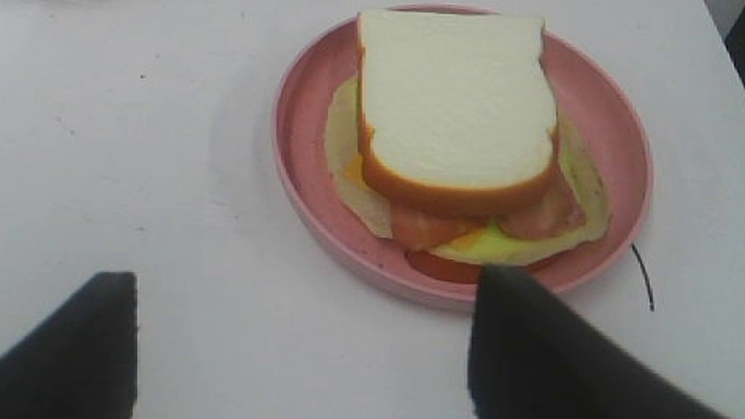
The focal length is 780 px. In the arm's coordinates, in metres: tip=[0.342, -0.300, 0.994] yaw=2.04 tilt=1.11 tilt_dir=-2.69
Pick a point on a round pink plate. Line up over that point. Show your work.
Round pink plate: at (311, 82)
Spot straight below the gripper: below the image
Gap right in the image ≈ 0.019 m
Gap up in the image ≈ 0.270 m
Image right, in the arm's axes = (cos(yaw), sin(yaw)) = (cos(2.04), sin(2.04)) = (-0.452, 0.892)
Image up, in the arm's axes = (-sin(yaw), cos(yaw)) = (-0.892, -0.452)
Move = gap right * image right + gap up * image up = 0.019 * (-0.452, 0.892) + 0.270 * (-0.892, -0.452) = (-0.249, -0.105) m
Goal = tip + move = (0.342, -0.300) + (-0.249, -0.105) = (0.093, -0.405) m
Length of the move = sqrt((-0.249)^2 + (-0.105)^2) = 0.270 m
Lined up before moving (within 0.02 m)? 0.270 >= 0.02, so no
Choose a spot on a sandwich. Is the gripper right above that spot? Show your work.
Sandwich: at (455, 125)
Spot straight below the gripper: below the image
Gap right in the image ≈ 0.089 m
Gap up in the image ≈ 0.211 m
Image right, in the arm's axes = (cos(yaw), sin(yaw)) = (cos(2.04), sin(2.04)) = (-0.452, 0.892)
Image up, in the arm's axes = (-sin(yaw), cos(yaw)) = (-0.892, -0.452)
Move = gap right * image right + gap up * image up = 0.089 * (-0.452, 0.892) + 0.211 * (-0.892, -0.452) = (-0.228, -0.016) m
Goal = tip + move = (0.342, -0.300) + (-0.228, -0.016) = (0.114, -0.316) m
Length of the move = sqrt((-0.228)^2 + (-0.016)^2) = 0.229 m
Lined up (within 0.02 m)? 0.229 >= 0.02, so no
